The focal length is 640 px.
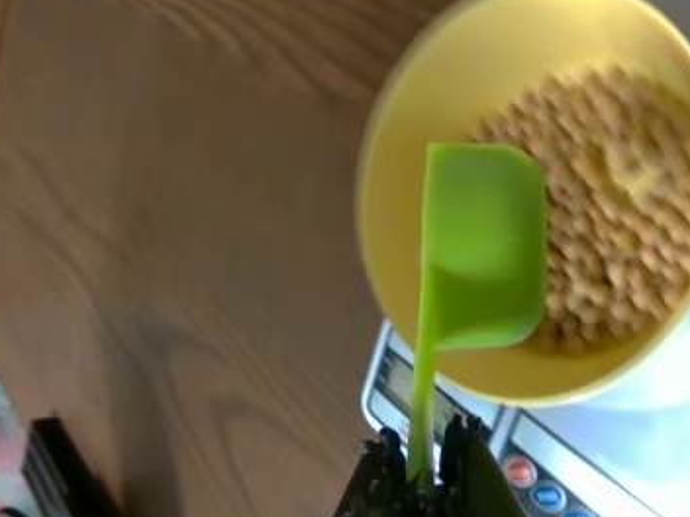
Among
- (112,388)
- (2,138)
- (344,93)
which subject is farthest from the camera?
(2,138)

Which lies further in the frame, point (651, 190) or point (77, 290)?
point (77, 290)

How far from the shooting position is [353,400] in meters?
0.339

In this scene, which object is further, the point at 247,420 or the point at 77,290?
the point at 77,290

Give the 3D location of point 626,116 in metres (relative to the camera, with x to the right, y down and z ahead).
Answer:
(0.088, -0.044, 0.190)

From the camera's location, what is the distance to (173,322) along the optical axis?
477 mm

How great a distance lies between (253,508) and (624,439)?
262mm

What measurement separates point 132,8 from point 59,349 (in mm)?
321

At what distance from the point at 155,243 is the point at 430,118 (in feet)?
1.088

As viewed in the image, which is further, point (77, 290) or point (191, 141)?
point (77, 290)

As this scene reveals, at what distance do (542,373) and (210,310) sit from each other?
29.7 cm

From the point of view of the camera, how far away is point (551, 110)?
0.209 metres

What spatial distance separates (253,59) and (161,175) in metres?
0.132

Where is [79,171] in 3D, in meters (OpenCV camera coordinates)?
(-0.241, -0.080, 0.609)

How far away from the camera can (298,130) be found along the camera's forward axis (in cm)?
37.9

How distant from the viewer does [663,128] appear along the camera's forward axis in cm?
18.2

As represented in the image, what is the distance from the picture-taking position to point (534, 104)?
0.214 metres

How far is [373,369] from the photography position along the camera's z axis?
0.304 meters

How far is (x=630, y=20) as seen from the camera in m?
0.163

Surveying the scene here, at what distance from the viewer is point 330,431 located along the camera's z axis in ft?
1.153

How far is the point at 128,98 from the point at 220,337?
0.770 feet

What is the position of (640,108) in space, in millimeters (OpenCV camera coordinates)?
(90, -46, 187)

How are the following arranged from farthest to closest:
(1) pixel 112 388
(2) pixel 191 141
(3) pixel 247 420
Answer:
1. (1) pixel 112 388
2. (2) pixel 191 141
3. (3) pixel 247 420
